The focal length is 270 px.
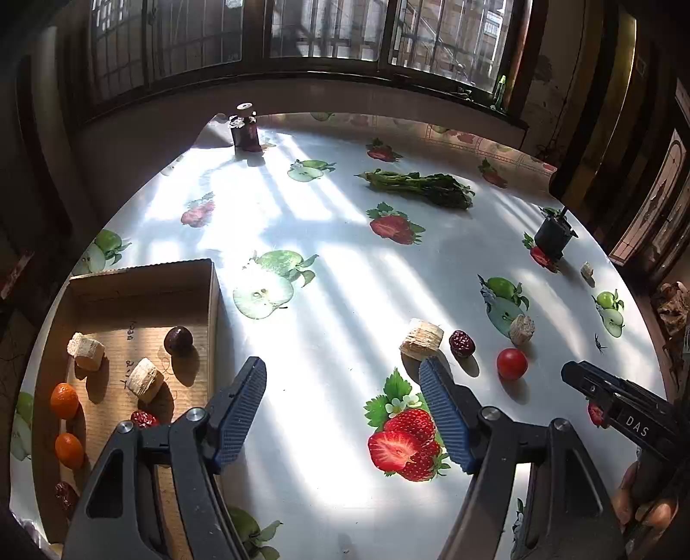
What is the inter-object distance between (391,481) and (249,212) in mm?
341

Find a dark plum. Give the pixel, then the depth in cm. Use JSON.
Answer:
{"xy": [178, 339], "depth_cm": 18.4}

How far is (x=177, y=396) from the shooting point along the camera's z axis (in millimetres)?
170

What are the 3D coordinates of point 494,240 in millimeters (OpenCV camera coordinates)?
(228, -75, 349)

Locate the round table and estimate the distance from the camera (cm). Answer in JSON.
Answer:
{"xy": [328, 302], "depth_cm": 25.0}

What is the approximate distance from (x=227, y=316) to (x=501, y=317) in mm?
285

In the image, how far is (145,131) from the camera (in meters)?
0.948

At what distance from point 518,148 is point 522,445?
4.950ft

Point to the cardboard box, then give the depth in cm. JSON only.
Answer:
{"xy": [214, 297], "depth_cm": 20.9}

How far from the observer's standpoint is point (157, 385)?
0.160 m

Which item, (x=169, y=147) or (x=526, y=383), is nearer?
(x=526, y=383)

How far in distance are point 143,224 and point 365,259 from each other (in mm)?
325

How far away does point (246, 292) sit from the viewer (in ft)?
0.812

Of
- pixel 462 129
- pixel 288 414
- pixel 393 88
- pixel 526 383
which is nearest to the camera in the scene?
pixel 288 414

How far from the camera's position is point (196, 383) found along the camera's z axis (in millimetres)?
182

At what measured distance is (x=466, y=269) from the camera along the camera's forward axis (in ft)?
0.981

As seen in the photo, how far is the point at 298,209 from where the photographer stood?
1.116 ft

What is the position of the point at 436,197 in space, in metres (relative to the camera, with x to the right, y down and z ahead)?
(0.146, -0.146, 0.383)

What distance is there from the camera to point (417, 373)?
0.212 metres

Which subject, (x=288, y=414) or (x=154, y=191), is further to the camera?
(x=154, y=191)
